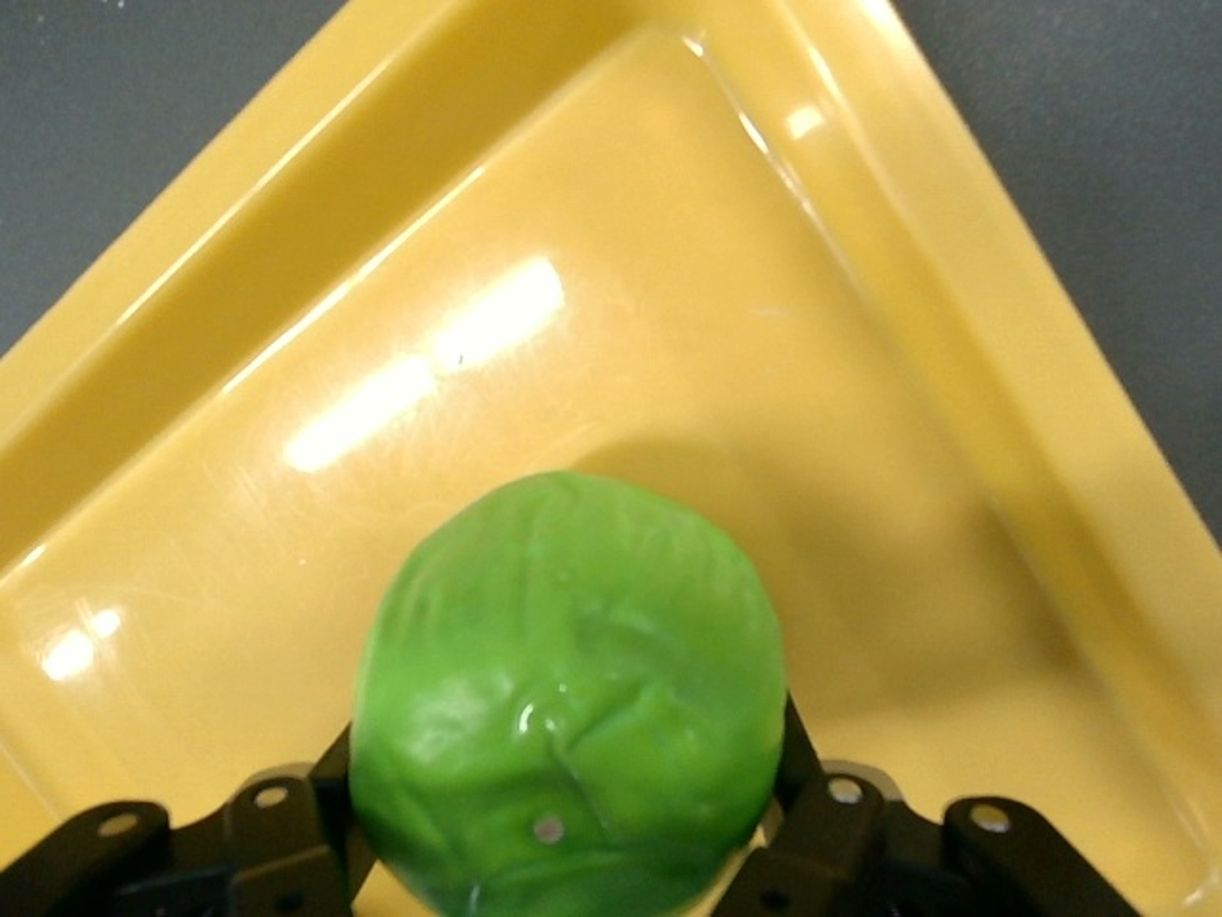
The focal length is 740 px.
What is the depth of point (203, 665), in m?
0.202
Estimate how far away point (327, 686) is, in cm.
19.4
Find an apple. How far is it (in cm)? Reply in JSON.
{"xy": [573, 688], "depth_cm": 9.1}
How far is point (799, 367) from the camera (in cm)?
15.0
